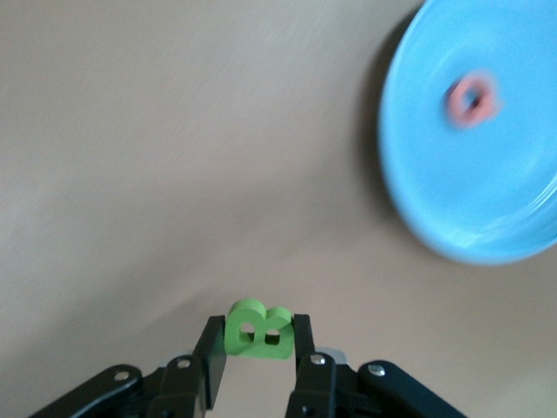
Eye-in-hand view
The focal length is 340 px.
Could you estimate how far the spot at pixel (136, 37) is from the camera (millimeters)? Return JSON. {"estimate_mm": 189}
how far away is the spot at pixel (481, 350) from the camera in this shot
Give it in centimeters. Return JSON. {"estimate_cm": 28.5}
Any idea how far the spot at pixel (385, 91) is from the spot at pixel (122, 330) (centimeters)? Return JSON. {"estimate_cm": 22.6}
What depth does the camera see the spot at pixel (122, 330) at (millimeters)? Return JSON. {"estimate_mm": 223}
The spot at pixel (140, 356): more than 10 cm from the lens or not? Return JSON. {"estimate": true}
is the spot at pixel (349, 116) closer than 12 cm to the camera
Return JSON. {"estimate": false}
